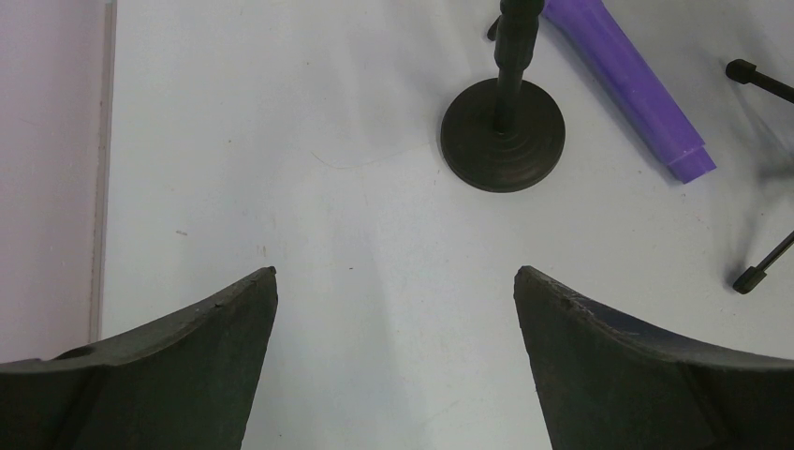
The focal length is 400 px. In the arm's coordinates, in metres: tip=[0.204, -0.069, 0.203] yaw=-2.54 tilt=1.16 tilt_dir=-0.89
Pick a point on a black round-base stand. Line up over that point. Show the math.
Black round-base stand: at (503, 126)
Going straight down, the gripper lands at: (439, 314)
Offset right in the image: about 0.061 m
Offset up in the image: about 0.153 m
Image right, in the arm's axes = (cos(yaw), sin(yaw)) = (cos(-2.54), sin(-2.54)) = (-0.824, -0.566)
Image up, in the arm's axes = (-sin(yaw), cos(yaw)) = (0.566, -0.824)
Move = offset right * image right + offset up * image up = 0.061 * (-0.824, -0.566) + 0.153 * (0.566, -0.824) = (0.036, -0.161) m
Target = tip + move = (0.204, -0.069) + (0.036, -0.161) = (0.240, -0.230) m
Length of the move = sqrt(0.036^2 + (-0.161)^2) = 0.165 m
Lined up before the move (within 0.02 m)? 0.165 >= 0.02, so no
